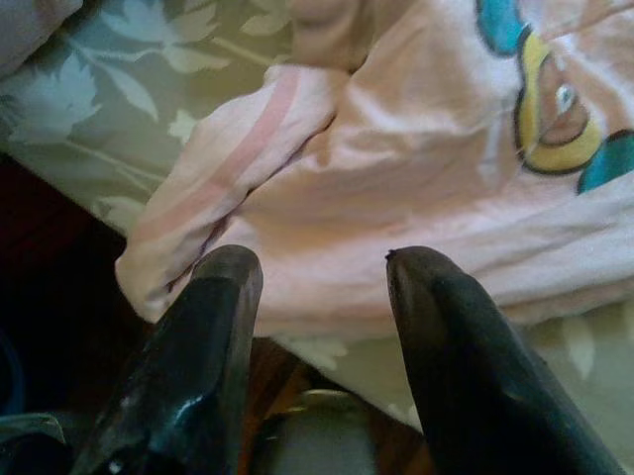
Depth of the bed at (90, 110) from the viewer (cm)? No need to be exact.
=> 21
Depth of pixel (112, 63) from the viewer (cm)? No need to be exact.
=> 21
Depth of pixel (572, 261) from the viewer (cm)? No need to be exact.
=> 15
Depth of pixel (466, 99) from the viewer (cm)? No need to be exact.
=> 13
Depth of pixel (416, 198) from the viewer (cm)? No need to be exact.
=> 15
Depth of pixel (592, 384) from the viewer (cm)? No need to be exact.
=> 16
